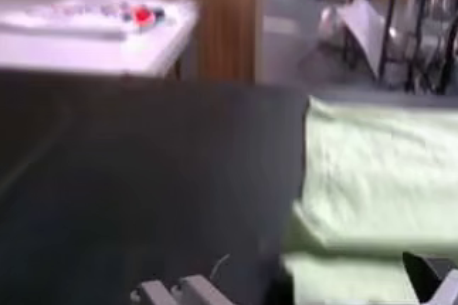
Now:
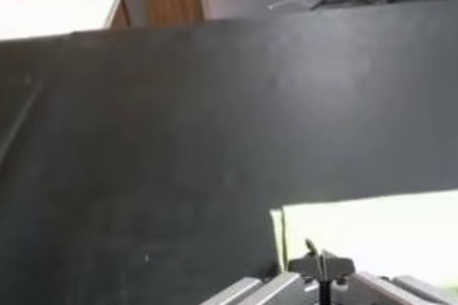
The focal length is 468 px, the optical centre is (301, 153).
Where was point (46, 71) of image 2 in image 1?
[87, 104]
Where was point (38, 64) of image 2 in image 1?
[82, 96]
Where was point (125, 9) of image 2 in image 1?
[178, 69]
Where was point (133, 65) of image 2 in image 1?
[179, 113]
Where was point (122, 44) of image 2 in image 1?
[172, 92]
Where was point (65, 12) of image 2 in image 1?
[122, 56]
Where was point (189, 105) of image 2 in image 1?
[230, 161]
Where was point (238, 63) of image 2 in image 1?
[291, 127]
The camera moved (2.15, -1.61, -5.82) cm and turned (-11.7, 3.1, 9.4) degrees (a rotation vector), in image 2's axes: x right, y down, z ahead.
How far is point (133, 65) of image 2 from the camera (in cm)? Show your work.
In image 1: (179, 113)
Lens distortion: small
With the camera's turn undone = (179, 113) rotated by (11.7, -3.1, -9.4) degrees = (133, 37)
Disparity in y = 37 - 65 = -28 px
Pixels from centre = 37 - 153 = -116 px
Depth = (focal length * move down - pixels from centre * move ahead) / disparity = (468 * (-1.61) - (-116) * (-5.82)) / (-28) = (-753.48 - 675.12) / (-28) = -1428.6 / (-28) = 51.0 cm
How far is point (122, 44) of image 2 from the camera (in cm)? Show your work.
In image 1: (172, 92)
Lens distortion: small
With the camera's turn undone = (172, 92) rotated by (11.7, -3.1, -9.4) degrees = (121, 15)
Disparity in y = 15 - 44 = -29 px
Pixels from centre = 15 - 153 = -138 px
Depth = (focal length * move down - pixels from centre * move ahead) / disparity = (468 * (-1.61) - (-138) * (-5.82)) / (-29) = (-753.48 - 803.16) / (-29) = -1556.64 / (-29) = 53.7 cm
